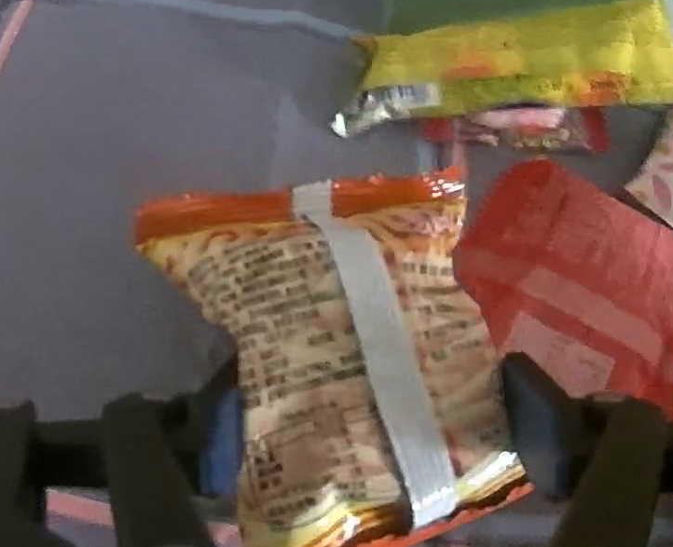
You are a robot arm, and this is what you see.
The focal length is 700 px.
Operator: Using depth, how far is the spot at pixel 253,388 from the spot at pixel 35,92, in cm? Tell me briefly.
Robot: About 14.1 centimetres apart.
Operator: Using depth, how far is the spot at pixel 613,175 from the spot at pixel 185,88, in cm? Tell me briefly.
Robot: About 14.9 centimetres apart.
Operator: Using depth, how far is the spot at pixel 585,258 from the spot at pixel 375,302, in cm? Tell me briefly.
Robot: About 8.7 centimetres apart.
Operator: what depth is the spot at pixel 35,92 at
Report lengths in cm. Tell me briefly.
Robot: The camera is 21.0 centimetres from the spot at pixel 35,92.
Operator: How do the spot at pixel 317,212 and the spot at pixel 585,258 compare, which is closer to the camera? Tell me briefly.
Robot: The spot at pixel 317,212 is in front.
